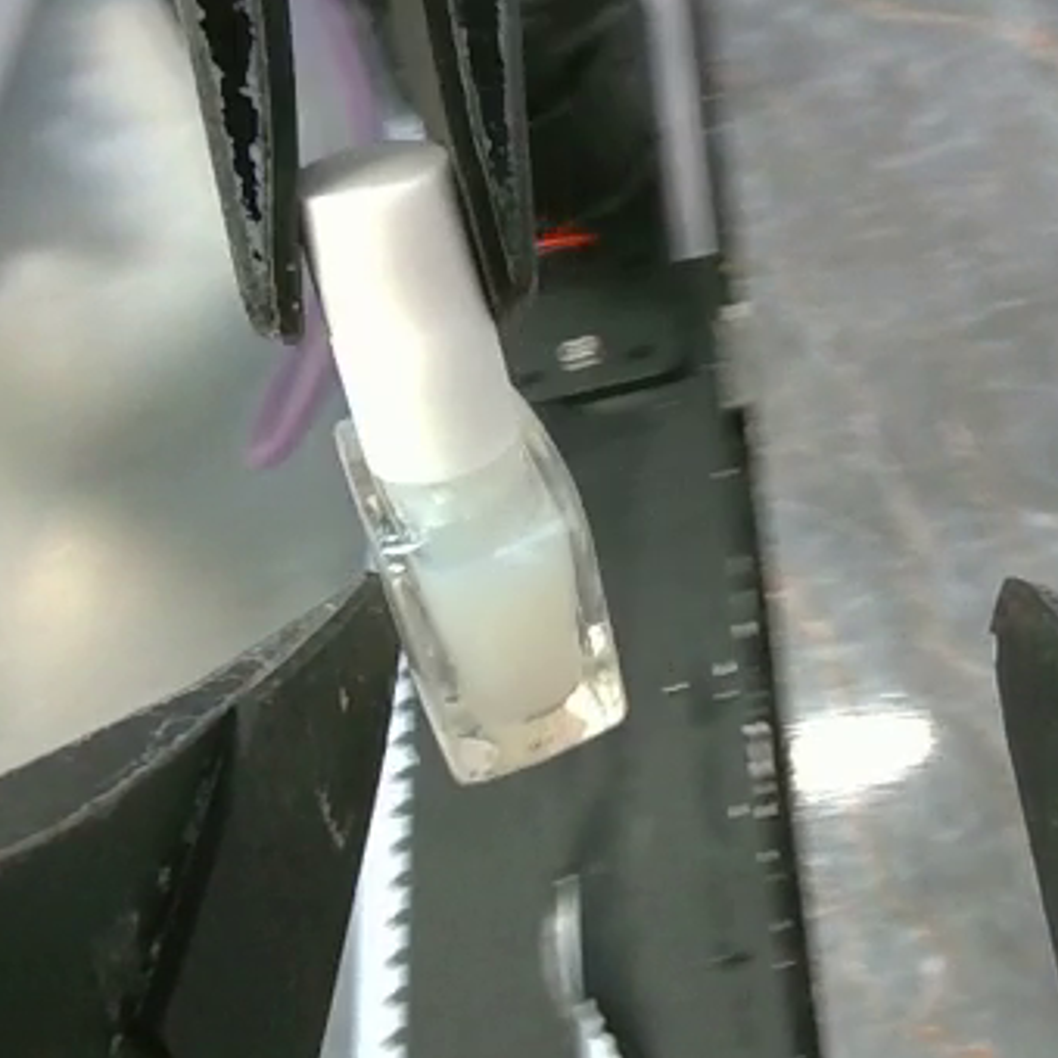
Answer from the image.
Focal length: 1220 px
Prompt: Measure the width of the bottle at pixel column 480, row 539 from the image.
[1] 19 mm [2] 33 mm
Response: [1] 19 mm

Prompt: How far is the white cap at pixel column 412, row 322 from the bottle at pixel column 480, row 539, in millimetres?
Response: 22 mm

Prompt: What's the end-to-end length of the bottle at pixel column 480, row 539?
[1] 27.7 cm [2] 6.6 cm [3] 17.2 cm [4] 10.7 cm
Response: [2] 6.6 cm

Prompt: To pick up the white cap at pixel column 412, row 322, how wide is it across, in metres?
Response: 0.014 m

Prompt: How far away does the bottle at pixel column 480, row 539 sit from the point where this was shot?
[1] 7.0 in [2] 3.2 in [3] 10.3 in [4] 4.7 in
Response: [4] 4.7 in

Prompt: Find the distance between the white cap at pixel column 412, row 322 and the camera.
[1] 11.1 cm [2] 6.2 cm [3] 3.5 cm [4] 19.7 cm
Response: [1] 11.1 cm

